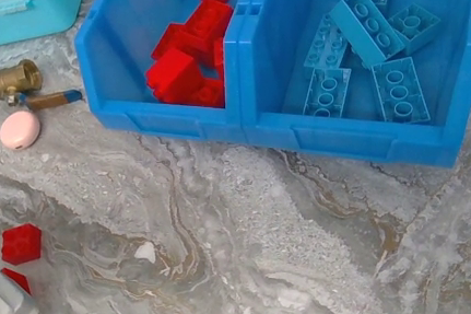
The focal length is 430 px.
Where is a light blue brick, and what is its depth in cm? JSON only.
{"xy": [401, 100], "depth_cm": 33.8}
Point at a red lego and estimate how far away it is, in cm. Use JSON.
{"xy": [20, 240], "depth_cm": 41.5}
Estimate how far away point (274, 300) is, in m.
0.33
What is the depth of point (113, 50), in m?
0.41
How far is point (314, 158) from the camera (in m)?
0.37
